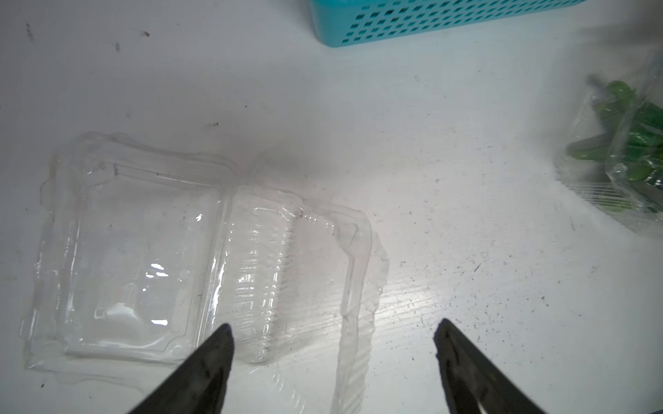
How far would I have to move to get from the surface at x=215, y=85 to the surface at x=337, y=81 in a straight line, in centimeters?
10.7 cm.

How far does the surface at x=337, y=81 lie from the point of view of this shot, in centimeters?
21.3 cm.

Is the surface at x=71, y=39 more distant from the camera than 38 cm? (Y/N)
N.

The surface at x=135, y=146 from the surface at x=78, y=316, distance, in centimeters?
14.0 cm.

How far is the surface at x=366, y=229 from me, looking through this camera, in centimeters?
22.0 cm.

